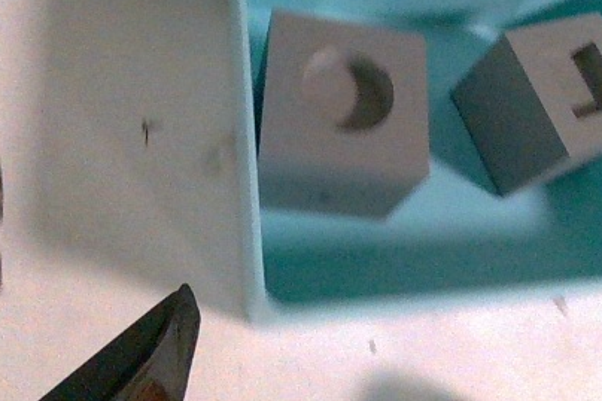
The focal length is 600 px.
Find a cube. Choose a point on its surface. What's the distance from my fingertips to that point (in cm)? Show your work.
Where the fingertips would meet: pixel (425, 296), depth ≈ 10.2 cm
Cube: pixel (555, 96), depth ≈ 34.1 cm
Ahead = object depth - fingertip depth = 34.1 - 10.2 = 23.9 cm
Right of the fingertips ≈ 9.5 cm
Down from the fingertips ≈ -6.4 cm
Straight-line distance = sqrt(ahead^2 + right^2 + down^2) = sqrt(23.9^2 + 9.5^2 + (-6.4)^2) = 26.5 cm
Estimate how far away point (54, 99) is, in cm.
33.3
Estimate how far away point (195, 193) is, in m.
0.34
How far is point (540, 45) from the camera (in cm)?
34.8
